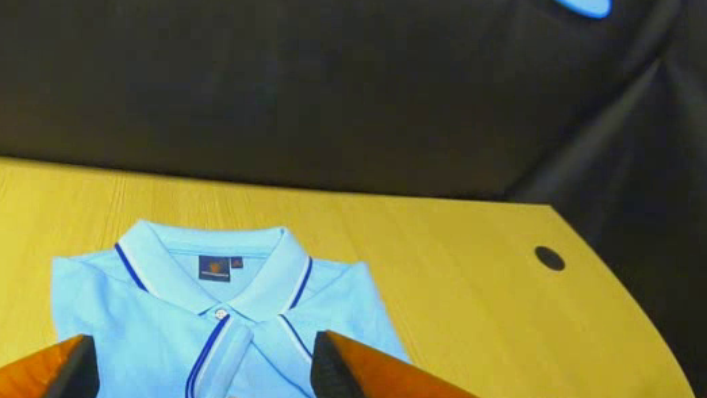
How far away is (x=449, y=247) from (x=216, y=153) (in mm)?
280

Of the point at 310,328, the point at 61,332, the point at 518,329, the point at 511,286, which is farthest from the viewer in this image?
the point at 511,286

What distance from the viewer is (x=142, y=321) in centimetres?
25.5

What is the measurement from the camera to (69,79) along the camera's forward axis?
0.983ft

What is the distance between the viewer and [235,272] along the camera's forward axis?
1.099 feet

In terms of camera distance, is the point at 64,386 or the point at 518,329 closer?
the point at 64,386

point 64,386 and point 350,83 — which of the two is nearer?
point 64,386

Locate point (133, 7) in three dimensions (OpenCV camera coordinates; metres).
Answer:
(-0.165, -0.175, 0.278)

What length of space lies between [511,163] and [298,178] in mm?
325

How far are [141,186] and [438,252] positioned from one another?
322 millimetres

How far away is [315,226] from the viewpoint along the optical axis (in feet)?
1.43

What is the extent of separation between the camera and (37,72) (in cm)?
28.2

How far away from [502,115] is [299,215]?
296mm

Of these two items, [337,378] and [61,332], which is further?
[61,332]

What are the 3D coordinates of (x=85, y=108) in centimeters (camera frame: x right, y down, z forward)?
(-23.8, -9.2, 32.7)

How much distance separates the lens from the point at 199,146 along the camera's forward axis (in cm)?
39.8

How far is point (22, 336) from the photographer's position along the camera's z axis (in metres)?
0.21

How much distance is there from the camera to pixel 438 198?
1.922 feet

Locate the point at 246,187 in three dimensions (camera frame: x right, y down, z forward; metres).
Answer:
(-0.113, -0.014, 0.448)

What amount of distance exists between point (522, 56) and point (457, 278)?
0.962 feet

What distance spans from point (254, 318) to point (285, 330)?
0.96 inches

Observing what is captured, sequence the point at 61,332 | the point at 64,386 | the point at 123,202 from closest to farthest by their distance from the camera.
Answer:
the point at 64,386
the point at 61,332
the point at 123,202

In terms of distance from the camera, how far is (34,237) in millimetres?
279
